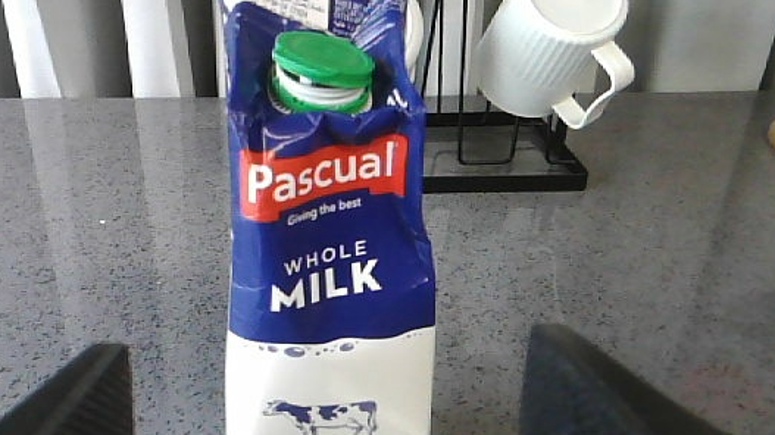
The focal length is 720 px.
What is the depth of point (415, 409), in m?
0.251
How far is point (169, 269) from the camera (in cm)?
45.3
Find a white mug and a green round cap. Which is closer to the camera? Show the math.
White mug: pixel (561, 13), depth ≈ 47.0 cm
Green round cap: pixel (322, 58), depth ≈ 20.7 cm
Depths: 20.7 < 47.0
Closer: green round cap
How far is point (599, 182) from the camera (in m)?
0.564
